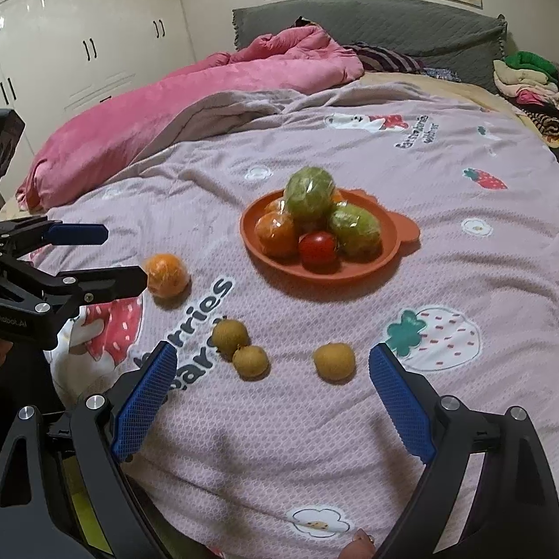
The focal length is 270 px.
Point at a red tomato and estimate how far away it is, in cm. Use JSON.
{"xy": [318, 247], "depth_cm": 22.1}
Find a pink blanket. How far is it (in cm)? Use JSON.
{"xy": [103, 139], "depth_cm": 39.9}
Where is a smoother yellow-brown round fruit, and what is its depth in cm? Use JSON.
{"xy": [335, 361], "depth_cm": 16.1}
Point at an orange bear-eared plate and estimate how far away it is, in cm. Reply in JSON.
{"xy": [399, 229], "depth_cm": 22.2}
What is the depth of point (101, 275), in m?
0.123
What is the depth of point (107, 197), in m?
0.395
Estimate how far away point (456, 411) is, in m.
0.063
